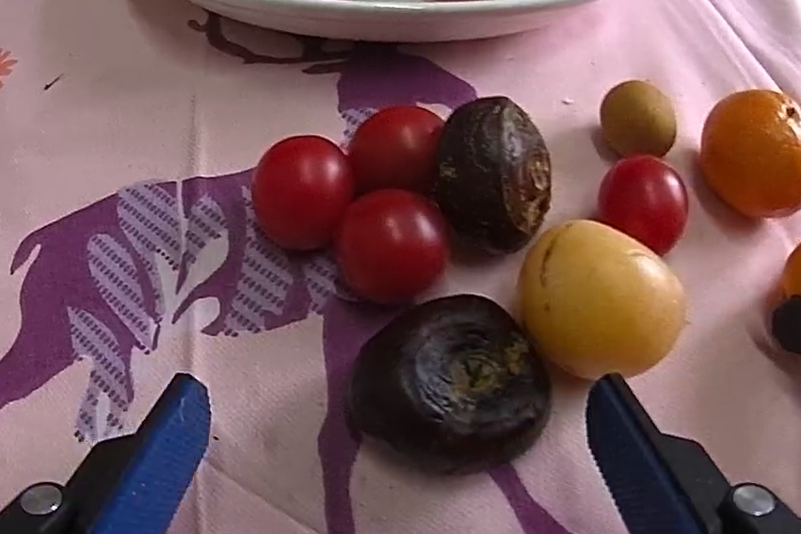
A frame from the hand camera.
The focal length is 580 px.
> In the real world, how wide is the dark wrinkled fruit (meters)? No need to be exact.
0.04 m.
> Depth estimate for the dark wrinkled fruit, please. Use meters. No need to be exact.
0.12 m.
